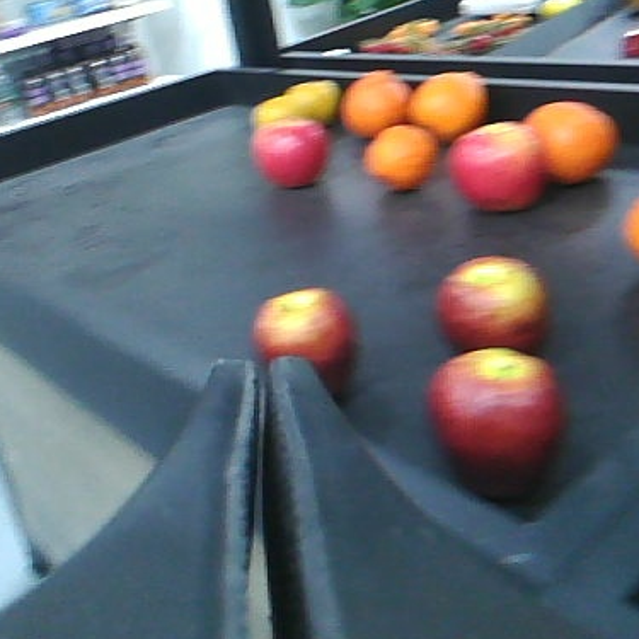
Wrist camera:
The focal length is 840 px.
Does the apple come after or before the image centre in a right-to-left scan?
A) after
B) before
B
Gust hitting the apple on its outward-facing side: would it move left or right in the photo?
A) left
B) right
A
